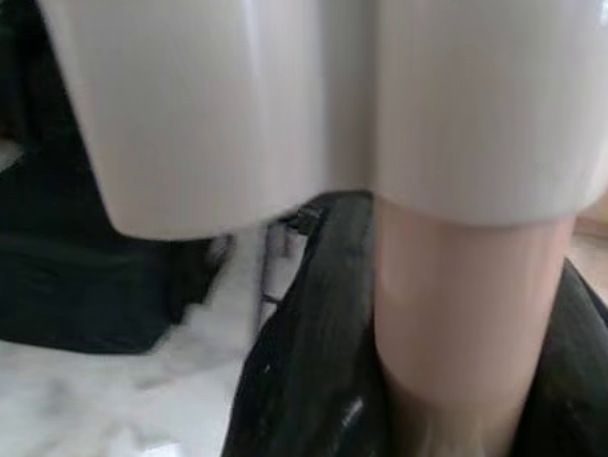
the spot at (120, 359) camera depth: 93 cm
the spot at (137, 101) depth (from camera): 6 cm
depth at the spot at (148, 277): 94 cm
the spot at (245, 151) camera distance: 7 cm
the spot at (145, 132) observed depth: 7 cm
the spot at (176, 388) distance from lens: 90 cm
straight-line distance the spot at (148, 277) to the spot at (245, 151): 92 cm
